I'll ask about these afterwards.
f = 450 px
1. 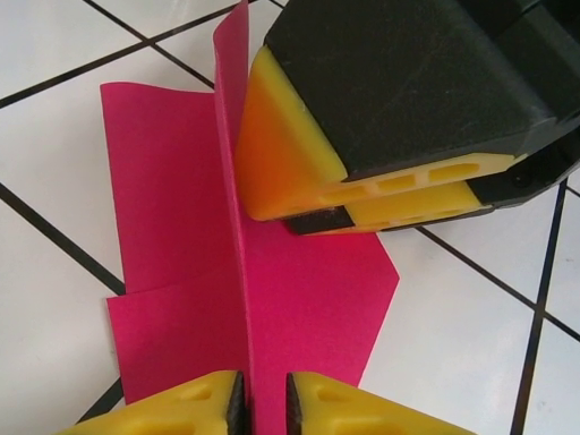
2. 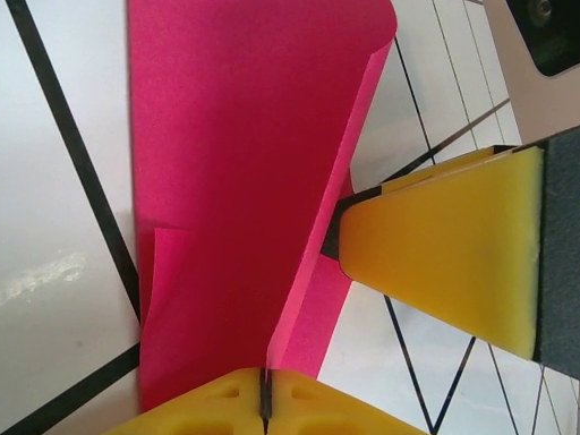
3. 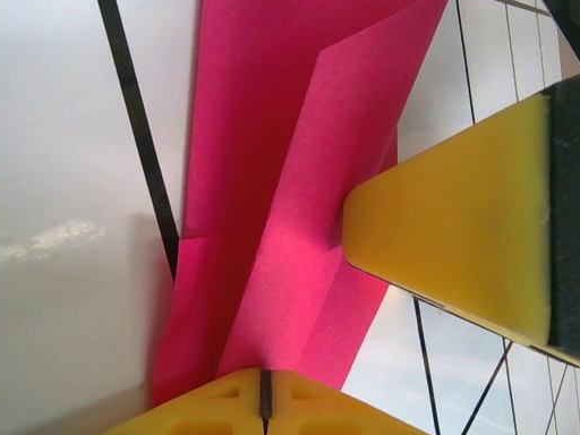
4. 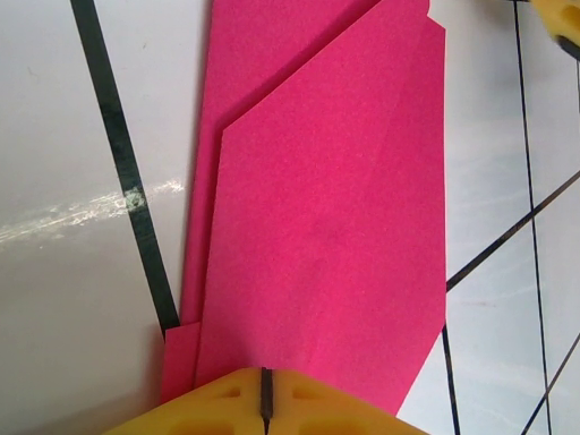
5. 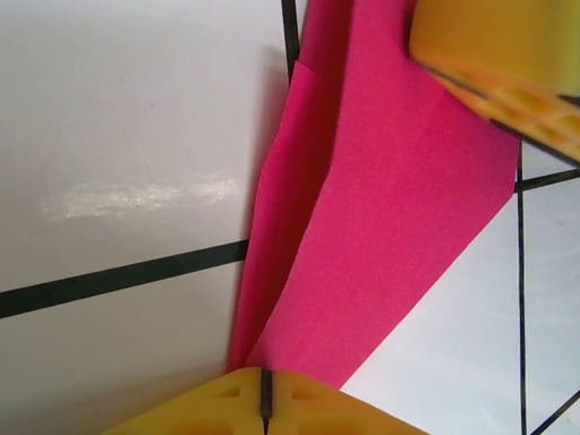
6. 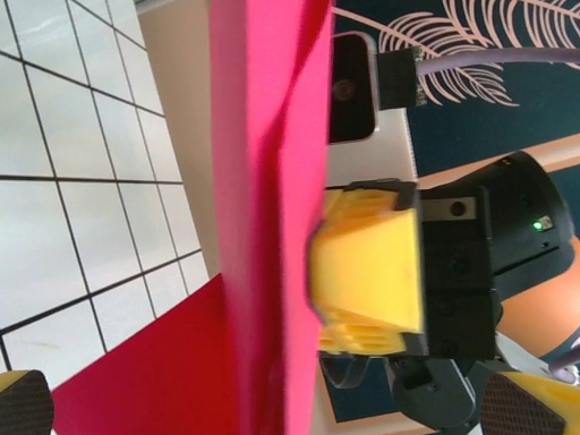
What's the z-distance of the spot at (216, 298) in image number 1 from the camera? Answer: 131 mm
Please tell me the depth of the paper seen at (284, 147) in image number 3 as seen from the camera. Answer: 101 mm
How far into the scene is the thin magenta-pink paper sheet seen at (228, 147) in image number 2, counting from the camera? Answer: 109 mm
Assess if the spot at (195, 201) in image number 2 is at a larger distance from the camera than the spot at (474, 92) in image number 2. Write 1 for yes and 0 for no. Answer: 0
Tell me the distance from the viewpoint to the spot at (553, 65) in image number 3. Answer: 426 mm
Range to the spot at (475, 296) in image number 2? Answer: 80 mm
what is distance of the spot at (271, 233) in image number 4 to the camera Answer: 98 mm
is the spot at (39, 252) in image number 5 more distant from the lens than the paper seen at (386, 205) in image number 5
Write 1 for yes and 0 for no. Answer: 0
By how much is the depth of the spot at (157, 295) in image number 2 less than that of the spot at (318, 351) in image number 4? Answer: 21 mm
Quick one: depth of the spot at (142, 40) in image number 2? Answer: 102 mm
